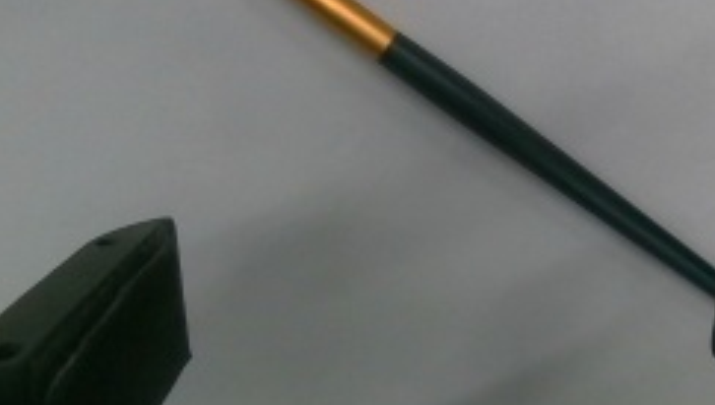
depth of point x=344, y=368
Measure in cm.
14.0 cm
How far does the camera sit from the thin brush seen at x=471, y=99, in cm?
13.3 cm
what is distance of point x=462, y=66 to the camera
Measure in cm.
13.6 cm
Estimate how far the thin brush seen at x=471, y=99 lies from point x=553, y=249 in the physical scene. Measure in cm.
3.9 cm
Depth to point x=66, y=229, please. Measure in cm.
13.3 cm
